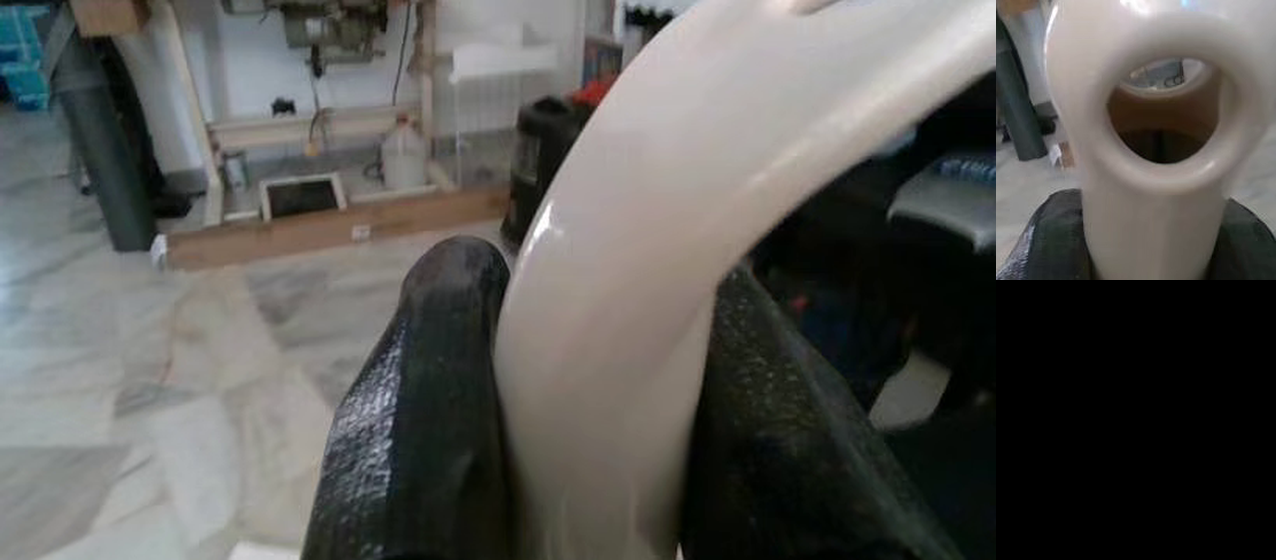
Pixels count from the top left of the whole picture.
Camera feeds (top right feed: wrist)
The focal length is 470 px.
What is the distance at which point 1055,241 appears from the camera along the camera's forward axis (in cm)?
7.0

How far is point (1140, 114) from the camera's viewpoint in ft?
0.230

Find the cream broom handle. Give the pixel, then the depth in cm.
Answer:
(1166, 132), 7.0 cm

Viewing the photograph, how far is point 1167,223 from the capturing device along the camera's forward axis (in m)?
0.063

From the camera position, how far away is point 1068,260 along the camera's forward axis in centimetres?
6.7

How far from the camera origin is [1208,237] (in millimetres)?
68
